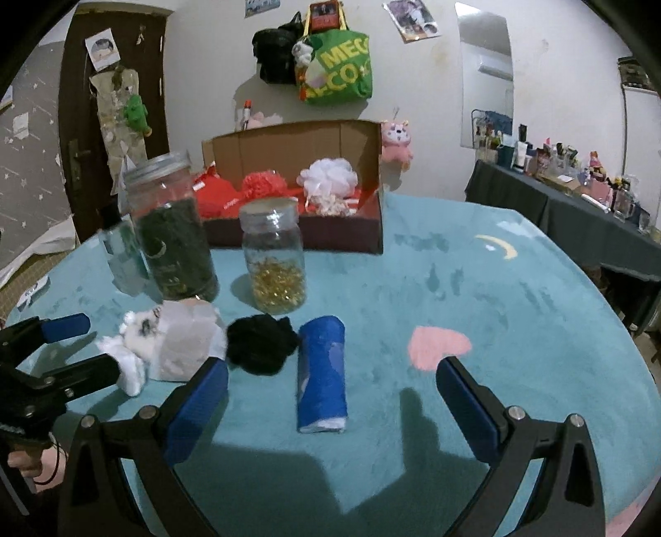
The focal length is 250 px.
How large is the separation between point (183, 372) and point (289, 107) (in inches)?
52.33

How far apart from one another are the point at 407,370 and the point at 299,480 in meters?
0.088

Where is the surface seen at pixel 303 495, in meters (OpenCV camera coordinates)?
(-0.013, 0.094, 0.085)

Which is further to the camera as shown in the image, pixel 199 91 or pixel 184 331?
pixel 199 91

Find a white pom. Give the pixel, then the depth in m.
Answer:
(329,176), 0.380 m

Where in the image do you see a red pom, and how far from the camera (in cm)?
(260,186), 39.4 cm

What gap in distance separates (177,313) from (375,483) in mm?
156

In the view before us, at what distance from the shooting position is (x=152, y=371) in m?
0.133

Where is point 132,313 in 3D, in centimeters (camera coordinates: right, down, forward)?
(-16.6, 2.2, 16.3)

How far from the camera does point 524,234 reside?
314mm

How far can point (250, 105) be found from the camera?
3.238ft

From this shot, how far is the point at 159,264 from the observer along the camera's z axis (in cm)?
16.1

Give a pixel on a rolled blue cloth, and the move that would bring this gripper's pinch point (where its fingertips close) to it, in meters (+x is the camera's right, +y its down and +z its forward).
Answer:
[322, 372], offset (-0.005, 0.008, -0.002)

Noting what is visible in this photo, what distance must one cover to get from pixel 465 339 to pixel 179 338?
192 millimetres

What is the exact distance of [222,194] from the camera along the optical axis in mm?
462

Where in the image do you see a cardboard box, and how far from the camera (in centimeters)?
(342, 233), 24.6 centimeters

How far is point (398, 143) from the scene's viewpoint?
98.3 centimetres

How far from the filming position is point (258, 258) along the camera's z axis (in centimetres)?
16.7

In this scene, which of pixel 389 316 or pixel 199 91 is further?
pixel 199 91

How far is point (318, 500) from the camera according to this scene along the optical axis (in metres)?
0.083

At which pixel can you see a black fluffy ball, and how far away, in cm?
(260, 345), 13.7 cm

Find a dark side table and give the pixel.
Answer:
[578, 215]

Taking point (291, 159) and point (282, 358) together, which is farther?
point (291, 159)
